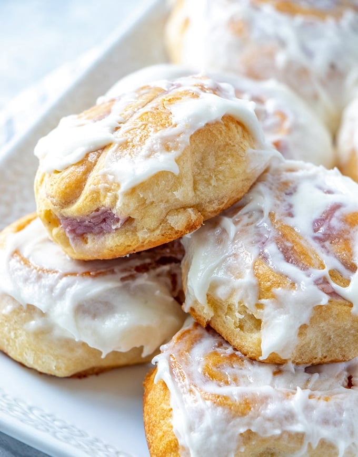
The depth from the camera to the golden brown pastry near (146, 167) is 30.2 cm.
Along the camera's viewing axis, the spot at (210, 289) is 31.6 cm out.
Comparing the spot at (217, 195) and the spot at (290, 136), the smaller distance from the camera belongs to the spot at (217, 195).
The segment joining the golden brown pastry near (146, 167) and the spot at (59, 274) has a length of 6.1 cm.
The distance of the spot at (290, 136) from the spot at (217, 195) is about 10.9 cm.
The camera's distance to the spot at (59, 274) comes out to 33.7 cm.
